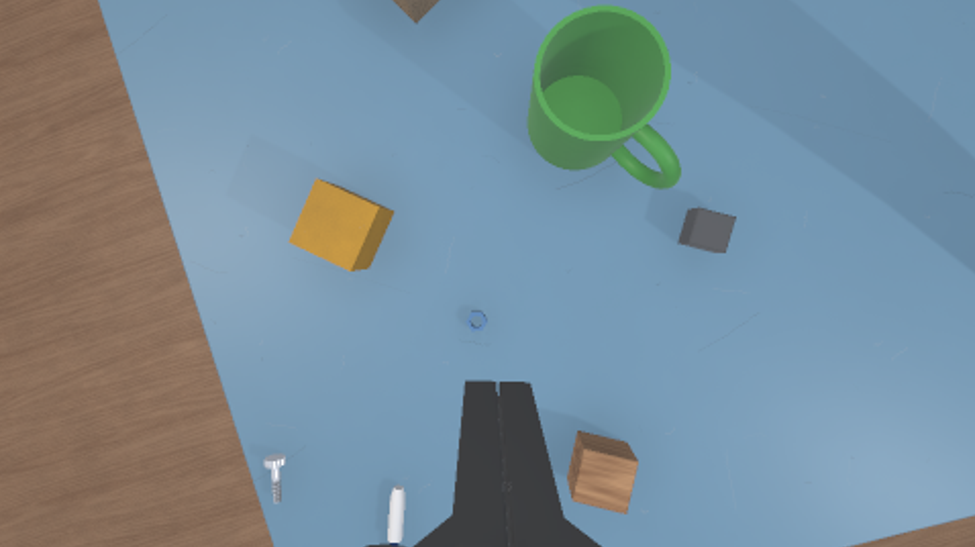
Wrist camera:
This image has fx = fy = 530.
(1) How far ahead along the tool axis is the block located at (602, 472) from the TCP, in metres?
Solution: 0.141 metres.
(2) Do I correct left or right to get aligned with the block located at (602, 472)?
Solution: Right.
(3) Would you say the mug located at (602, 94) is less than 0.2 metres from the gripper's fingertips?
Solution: Nope.
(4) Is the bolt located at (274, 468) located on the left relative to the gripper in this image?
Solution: Yep.
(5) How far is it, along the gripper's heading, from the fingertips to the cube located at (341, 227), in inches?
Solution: 8.1 inches.
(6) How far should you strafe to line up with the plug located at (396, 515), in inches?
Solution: 2.2 inches left.
